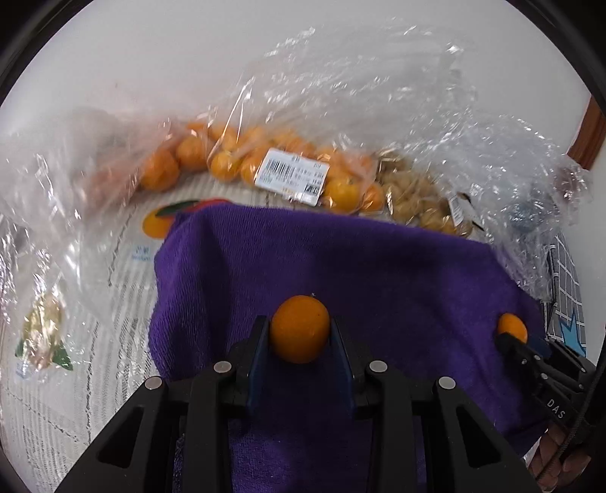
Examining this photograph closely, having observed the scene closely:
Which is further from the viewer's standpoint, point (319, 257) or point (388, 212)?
point (388, 212)

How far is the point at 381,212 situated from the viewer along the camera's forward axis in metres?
0.208

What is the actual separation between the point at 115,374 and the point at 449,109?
0.368 meters

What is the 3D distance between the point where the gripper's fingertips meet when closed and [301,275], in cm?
3.6

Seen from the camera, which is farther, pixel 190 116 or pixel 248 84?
pixel 190 116

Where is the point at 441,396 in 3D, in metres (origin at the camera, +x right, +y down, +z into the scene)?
(0.048, 0.045, 0.059)

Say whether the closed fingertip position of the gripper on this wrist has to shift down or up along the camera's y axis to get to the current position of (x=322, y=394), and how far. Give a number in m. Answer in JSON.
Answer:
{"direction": "down", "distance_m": 0.040}

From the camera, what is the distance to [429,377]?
0.132 meters

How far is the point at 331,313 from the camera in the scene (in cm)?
14.7

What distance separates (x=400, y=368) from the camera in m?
0.134

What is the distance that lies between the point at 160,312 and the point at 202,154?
0.162 meters

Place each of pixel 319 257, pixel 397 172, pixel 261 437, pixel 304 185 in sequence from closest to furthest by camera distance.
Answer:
1. pixel 261 437
2. pixel 319 257
3. pixel 304 185
4. pixel 397 172

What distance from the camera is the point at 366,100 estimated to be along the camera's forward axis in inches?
7.31

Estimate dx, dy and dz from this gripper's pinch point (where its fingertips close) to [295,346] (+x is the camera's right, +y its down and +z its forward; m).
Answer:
(-0.001, 0.005, -0.025)

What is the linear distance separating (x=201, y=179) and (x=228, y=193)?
0.120ft

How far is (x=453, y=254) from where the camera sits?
172 millimetres

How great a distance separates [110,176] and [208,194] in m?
0.093

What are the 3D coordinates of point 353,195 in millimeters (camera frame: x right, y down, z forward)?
(45, -57, 187)

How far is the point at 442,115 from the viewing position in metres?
0.176

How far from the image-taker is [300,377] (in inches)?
4.82

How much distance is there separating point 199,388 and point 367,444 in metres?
0.106

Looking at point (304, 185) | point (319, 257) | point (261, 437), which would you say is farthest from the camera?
point (304, 185)

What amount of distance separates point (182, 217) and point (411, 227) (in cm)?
17.7

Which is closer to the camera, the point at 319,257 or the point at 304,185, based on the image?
the point at 319,257

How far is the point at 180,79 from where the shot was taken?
7.15 inches

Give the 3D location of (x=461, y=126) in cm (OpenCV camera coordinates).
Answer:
(17.1, -14.3, 16.9)

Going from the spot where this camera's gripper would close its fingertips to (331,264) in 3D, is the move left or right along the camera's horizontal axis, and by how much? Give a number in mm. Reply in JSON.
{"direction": "right", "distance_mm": 23}
